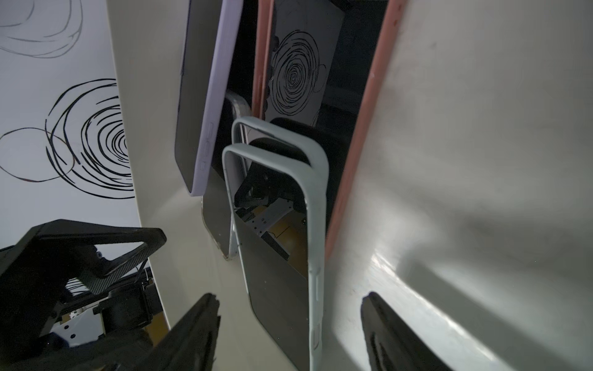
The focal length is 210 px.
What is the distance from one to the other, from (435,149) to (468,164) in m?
0.012

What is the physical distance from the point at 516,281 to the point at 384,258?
4.6cm

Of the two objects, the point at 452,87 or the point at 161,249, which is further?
the point at 161,249

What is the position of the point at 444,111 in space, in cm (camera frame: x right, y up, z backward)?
(5.6, 2.5, -7.6)

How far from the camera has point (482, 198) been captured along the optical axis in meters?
0.073

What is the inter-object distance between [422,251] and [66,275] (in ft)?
0.844

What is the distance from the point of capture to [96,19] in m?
0.442

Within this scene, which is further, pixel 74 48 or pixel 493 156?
pixel 74 48

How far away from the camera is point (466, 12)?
0.066m

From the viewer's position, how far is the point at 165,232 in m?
0.236

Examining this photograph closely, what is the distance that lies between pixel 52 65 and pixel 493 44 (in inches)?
27.66

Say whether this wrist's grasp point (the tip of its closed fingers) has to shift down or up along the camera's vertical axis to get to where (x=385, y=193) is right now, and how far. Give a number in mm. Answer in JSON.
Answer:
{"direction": "up", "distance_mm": 47}

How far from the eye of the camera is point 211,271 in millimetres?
219

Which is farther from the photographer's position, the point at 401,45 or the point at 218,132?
the point at 218,132

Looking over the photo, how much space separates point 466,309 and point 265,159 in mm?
102

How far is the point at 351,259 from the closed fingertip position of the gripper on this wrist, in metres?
0.045

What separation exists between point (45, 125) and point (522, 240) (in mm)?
762

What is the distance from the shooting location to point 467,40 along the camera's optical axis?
0.220ft

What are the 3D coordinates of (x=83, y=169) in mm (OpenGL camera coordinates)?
(-547, 39, -546)

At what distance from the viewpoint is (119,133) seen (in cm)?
55.8

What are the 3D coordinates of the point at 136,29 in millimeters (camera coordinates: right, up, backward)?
(-128, 120, -172)

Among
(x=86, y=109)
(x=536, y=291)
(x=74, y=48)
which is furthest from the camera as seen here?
(x=86, y=109)

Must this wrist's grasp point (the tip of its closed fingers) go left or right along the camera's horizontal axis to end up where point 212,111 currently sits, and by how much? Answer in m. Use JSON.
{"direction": "left", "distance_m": 0.056}

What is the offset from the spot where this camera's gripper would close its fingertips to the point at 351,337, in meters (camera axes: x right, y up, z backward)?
(0.039, -0.041, -0.039)

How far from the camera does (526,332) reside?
0.235ft

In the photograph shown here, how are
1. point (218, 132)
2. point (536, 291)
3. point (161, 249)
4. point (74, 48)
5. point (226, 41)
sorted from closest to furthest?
1. point (536, 291)
2. point (226, 41)
3. point (218, 132)
4. point (161, 249)
5. point (74, 48)

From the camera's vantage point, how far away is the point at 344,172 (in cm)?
10.6
